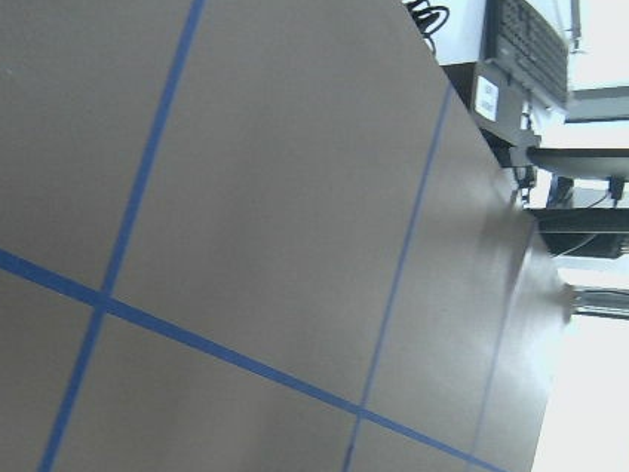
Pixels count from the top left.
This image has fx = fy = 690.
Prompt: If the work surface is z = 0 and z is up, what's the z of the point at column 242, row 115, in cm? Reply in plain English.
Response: Its height is 0.0 cm.

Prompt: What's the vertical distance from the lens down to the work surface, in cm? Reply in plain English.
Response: It's 34.2 cm up.

